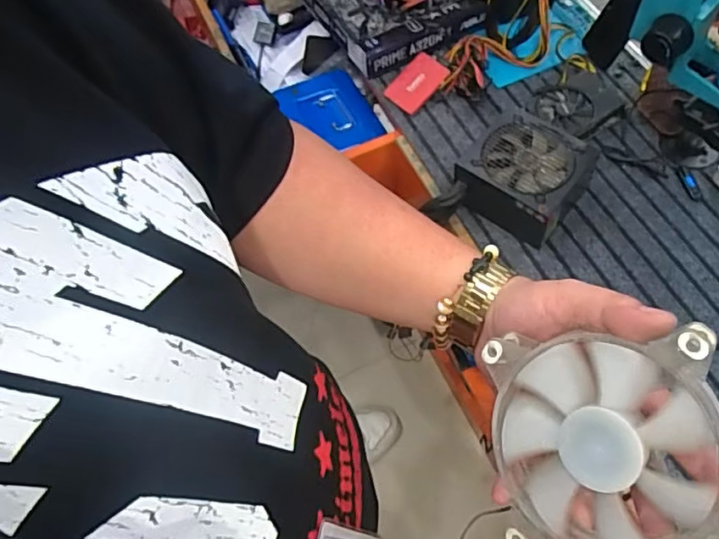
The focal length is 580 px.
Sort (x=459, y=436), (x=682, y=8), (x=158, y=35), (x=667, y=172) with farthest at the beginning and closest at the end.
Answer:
(x=459, y=436)
(x=667, y=172)
(x=682, y=8)
(x=158, y=35)

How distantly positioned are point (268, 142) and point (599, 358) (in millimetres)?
243

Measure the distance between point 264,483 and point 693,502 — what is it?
8.57 inches

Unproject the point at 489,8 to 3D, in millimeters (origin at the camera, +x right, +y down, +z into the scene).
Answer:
(241, -477, 1009)

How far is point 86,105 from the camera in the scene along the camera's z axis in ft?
0.848

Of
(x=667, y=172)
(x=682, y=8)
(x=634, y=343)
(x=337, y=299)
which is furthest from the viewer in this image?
(x=667, y=172)

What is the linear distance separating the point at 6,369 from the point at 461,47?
0.896m

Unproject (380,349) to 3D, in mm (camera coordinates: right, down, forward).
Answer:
(68, 220, 1611)

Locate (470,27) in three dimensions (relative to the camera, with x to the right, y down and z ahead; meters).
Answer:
(0.205, -0.442, 1.013)

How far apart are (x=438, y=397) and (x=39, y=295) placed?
4.474 feet

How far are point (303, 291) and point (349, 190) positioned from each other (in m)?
0.081

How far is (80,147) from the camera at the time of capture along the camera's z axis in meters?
0.250

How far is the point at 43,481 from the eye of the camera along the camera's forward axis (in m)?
0.232

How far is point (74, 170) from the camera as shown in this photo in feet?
0.801

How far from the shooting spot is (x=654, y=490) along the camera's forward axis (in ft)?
0.902

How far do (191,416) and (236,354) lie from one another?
0.039 m

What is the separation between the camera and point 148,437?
26.2 cm

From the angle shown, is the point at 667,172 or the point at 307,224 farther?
the point at 667,172

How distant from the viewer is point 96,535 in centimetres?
24.8

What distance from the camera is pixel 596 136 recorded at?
2.889 feet

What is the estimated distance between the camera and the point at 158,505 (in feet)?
0.889

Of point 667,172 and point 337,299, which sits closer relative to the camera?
point 337,299

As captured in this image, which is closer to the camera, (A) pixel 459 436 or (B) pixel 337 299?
(B) pixel 337 299
